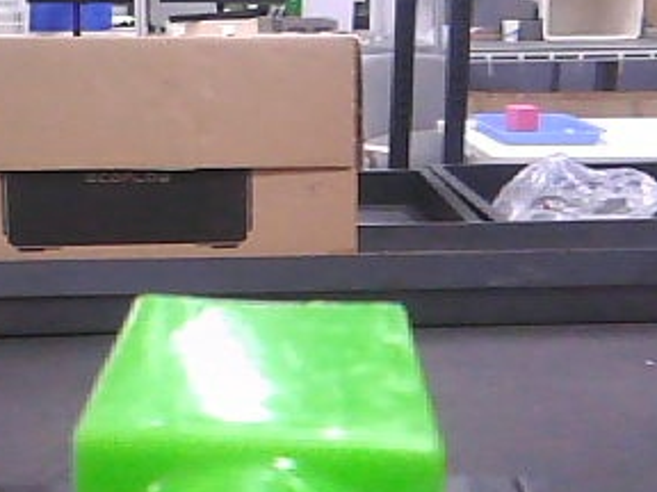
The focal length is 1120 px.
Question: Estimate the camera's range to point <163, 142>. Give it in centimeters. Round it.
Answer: Roughly 107 centimeters from the viewpoint.

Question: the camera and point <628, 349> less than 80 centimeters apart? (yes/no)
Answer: no

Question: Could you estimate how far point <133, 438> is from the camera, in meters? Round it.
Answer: It's roughly 0.09 meters from the lens.

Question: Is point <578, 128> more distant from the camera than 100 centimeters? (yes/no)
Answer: yes

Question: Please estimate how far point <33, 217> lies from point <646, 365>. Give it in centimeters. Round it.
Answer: Roughly 58 centimeters.

